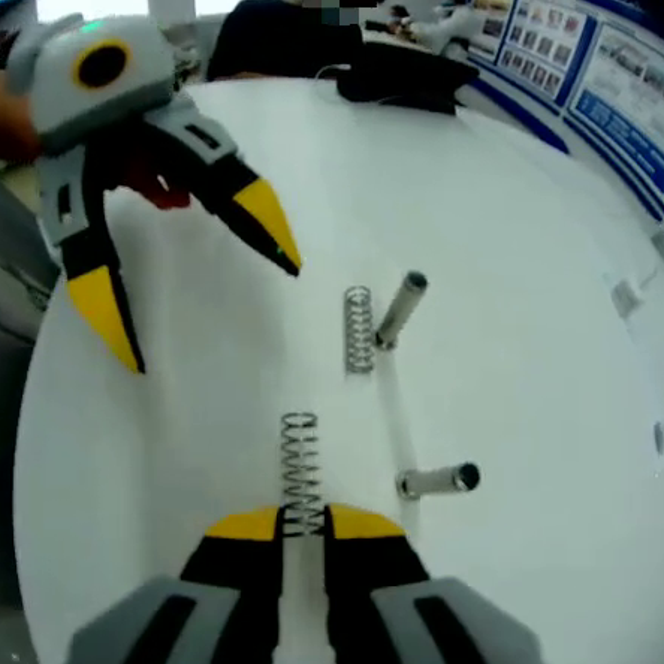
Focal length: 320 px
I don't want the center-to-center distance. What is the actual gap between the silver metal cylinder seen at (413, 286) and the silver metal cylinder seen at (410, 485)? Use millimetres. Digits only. 71
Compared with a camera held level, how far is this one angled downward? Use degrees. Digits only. 59
